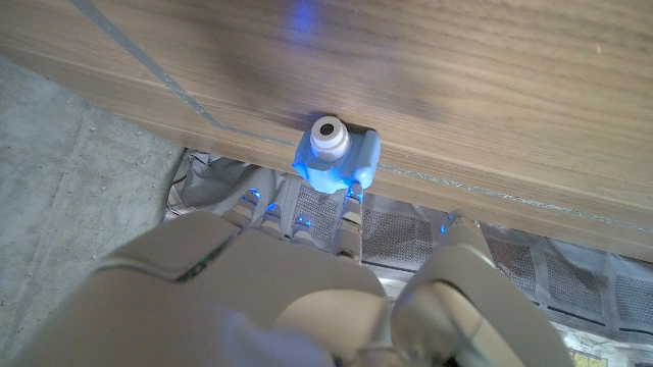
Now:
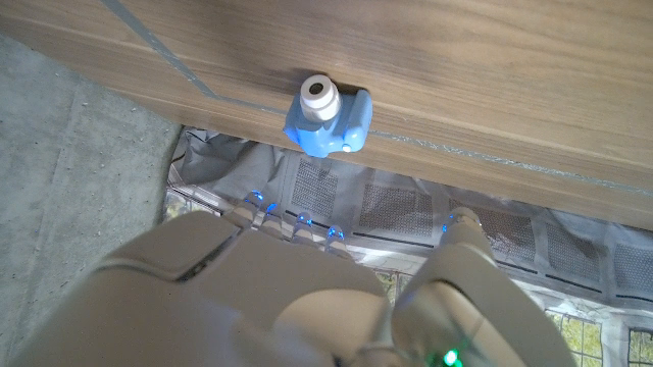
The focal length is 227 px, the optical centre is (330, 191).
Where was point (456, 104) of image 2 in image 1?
[457, 146]
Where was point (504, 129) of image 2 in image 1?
[503, 169]
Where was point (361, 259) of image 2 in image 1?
hidden
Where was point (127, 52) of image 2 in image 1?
[140, 87]
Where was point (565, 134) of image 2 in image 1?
[562, 176]
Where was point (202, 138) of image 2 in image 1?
[204, 161]
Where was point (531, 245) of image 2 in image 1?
[531, 275]
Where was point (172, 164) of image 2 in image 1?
[173, 186]
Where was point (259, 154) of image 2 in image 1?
[260, 178]
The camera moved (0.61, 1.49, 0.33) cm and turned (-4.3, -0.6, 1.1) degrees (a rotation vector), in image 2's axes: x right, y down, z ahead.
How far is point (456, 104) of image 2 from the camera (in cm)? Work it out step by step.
Match in image 1: (457, 146)
Lens distortion: small, but non-square pixels can throw off triangulation
Estimated depth ≈ 19.7 cm
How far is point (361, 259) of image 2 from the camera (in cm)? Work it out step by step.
Match in image 1: hidden, so can't triangulate
Estimated depth ≈ 54.1 cm
